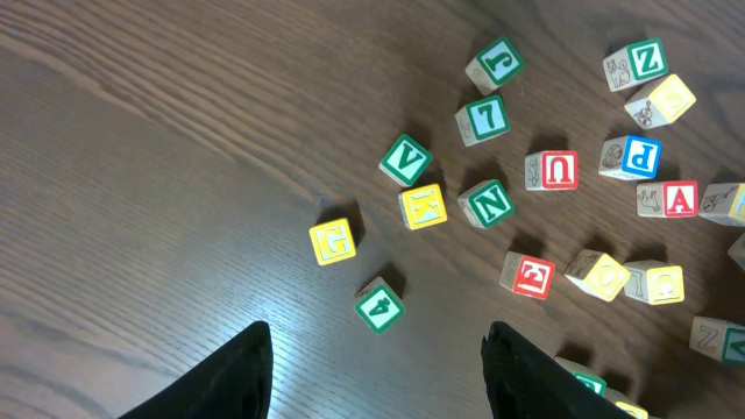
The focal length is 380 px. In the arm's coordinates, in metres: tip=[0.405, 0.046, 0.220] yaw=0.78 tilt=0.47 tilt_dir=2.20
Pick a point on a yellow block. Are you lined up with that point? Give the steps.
Yellow block: pixel (332, 239)
Where the gripper would land: (353, 255)
Error right in the image ≈ -0.017 m
Error up in the image ≈ 0.013 m
Image right, in the arm's axes = (cos(yaw), sin(yaw)) = (cos(0.78), sin(0.78)) = (0.711, 0.703)
Image up, in the arm's axes = (-sin(yaw), cos(yaw)) = (-0.703, 0.711)
Move = error right × image right + error up × image up = -0.017 × (0.711, 0.703) + 0.013 × (-0.703, 0.711) = (-0.021, -0.003) m
Goal = tip + move = (0.405, 0.046) + (-0.021, -0.003) = (0.384, 0.043) m
Distance to move = √((-0.021)² + (-0.003)²) = 0.021 m
Lined up (within 0.02 m)? 0.021 ≥ 0.02, so no
